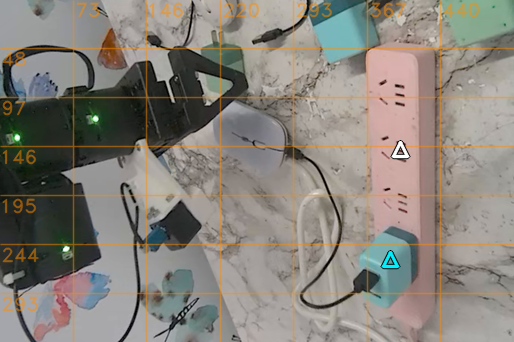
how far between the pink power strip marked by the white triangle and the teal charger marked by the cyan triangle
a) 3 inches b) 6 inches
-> a) 3 inches
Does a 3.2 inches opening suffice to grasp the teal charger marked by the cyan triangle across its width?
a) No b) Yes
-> b) Yes
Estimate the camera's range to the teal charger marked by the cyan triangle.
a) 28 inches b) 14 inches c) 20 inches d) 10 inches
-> b) 14 inches
